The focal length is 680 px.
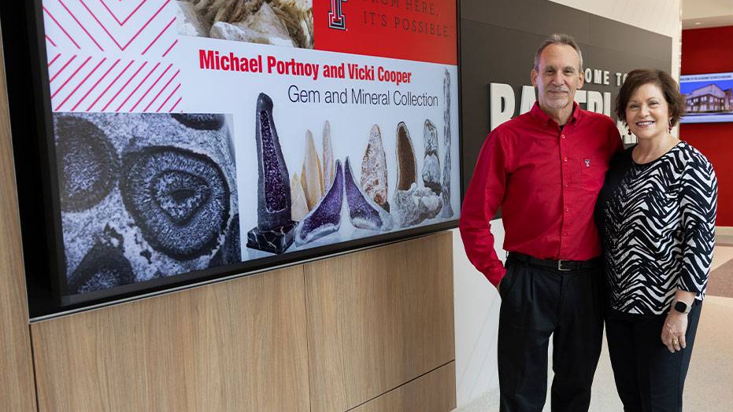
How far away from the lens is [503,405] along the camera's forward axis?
8.87ft

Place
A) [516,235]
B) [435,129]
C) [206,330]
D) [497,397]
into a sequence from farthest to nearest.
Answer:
[497,397], [435,129], [516,235], [206,330]

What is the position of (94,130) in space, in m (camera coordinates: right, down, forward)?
(-0.75, -0.21, 1.93)

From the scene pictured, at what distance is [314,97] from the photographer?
2596 millimetres

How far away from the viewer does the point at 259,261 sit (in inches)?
94.1

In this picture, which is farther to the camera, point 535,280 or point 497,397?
point 497,397

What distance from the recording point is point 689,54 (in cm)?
1036

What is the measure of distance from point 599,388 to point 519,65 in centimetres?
198

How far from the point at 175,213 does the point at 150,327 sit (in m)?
0.36

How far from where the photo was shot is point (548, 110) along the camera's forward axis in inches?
103

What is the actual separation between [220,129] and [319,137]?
0.47 meters

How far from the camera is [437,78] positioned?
3198 millimetres

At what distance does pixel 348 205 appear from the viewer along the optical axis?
2.77 metres

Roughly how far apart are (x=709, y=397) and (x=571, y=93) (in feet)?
7.64

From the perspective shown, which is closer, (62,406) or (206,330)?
(62,406)

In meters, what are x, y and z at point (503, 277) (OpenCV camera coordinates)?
(0.54, 0.28, 2.65)

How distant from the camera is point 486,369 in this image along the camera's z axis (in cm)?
380

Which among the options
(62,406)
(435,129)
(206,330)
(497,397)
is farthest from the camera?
(497,397)

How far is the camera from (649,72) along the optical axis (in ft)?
8.16

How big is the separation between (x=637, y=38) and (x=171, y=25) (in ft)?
14.2

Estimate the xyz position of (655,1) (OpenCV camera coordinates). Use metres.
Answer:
(2.49, -1.77, 5.89)

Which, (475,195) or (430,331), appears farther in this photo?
(430,331)

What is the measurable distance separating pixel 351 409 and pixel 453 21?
1857 mm
